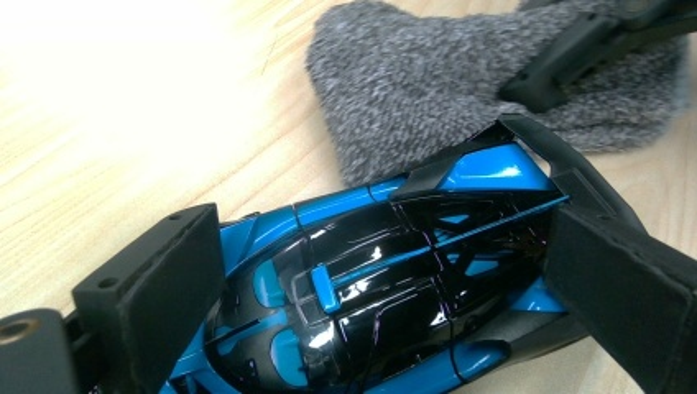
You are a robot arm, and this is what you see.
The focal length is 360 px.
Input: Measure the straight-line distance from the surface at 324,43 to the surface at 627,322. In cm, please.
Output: 13.0 centimetres
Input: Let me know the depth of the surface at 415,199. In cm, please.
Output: 10.3 centimetres
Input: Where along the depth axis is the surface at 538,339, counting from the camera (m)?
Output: 0.088 metres
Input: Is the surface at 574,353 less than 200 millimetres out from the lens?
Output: Yes
